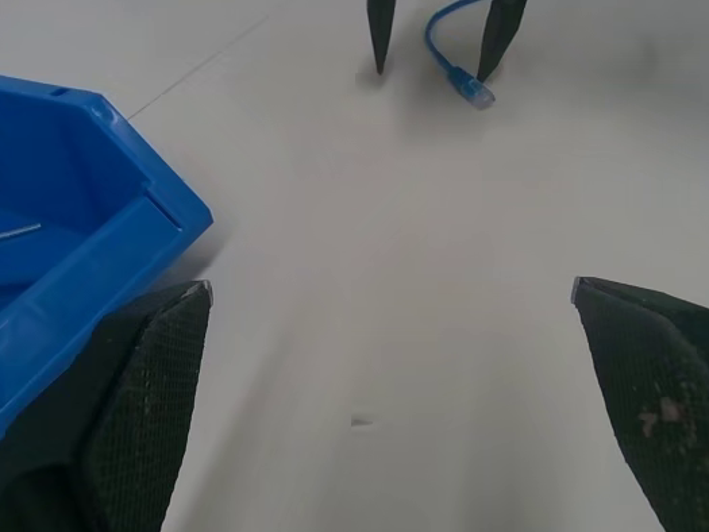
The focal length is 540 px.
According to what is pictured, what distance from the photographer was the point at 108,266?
178 mm

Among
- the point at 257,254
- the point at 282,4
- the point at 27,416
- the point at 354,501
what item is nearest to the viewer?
the point at 27,416

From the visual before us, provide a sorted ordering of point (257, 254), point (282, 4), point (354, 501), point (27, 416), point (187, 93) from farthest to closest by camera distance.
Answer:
point (282, 4)
point (187, 93)
point (257, 254)
point (354, 501)
point (27, 416)

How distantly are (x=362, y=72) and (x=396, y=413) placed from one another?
0.263 m

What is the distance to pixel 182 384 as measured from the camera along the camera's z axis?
0.283 feet

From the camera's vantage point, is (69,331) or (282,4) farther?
(282,4)

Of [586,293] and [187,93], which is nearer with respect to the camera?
[586,293]

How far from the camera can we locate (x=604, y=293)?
9.1cm

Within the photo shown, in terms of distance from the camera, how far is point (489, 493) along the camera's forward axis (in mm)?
157

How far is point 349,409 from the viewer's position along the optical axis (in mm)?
183

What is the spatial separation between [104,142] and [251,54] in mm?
244

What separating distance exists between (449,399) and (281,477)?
2.36 inches

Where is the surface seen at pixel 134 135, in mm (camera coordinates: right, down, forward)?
(-83, -49, 197)

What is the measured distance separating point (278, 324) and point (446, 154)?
14.2cm

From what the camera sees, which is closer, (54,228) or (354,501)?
(354,501)

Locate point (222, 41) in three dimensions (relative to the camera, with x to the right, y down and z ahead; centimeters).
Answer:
(-10.9, -18.6, 43.1)

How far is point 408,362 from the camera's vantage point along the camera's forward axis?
0.194m

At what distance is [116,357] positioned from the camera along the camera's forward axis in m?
0.069

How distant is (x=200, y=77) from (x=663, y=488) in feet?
1.261

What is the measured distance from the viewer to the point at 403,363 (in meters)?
0.194

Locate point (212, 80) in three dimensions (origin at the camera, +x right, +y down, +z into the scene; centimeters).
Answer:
(-10.2, -13.4, 37.7)

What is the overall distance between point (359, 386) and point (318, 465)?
3.1cm

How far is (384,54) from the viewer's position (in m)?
0.338
